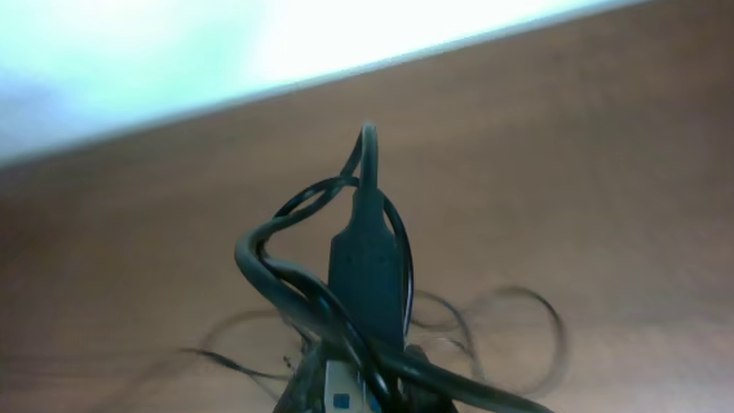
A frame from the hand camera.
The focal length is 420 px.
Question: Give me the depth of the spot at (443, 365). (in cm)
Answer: 49.1

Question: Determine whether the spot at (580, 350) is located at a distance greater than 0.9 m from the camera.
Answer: No.

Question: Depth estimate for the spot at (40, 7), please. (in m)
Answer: 0.509

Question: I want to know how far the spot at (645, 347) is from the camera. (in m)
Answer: 0.437

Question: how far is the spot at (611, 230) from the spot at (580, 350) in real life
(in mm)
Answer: 143

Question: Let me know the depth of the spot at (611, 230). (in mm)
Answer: 480

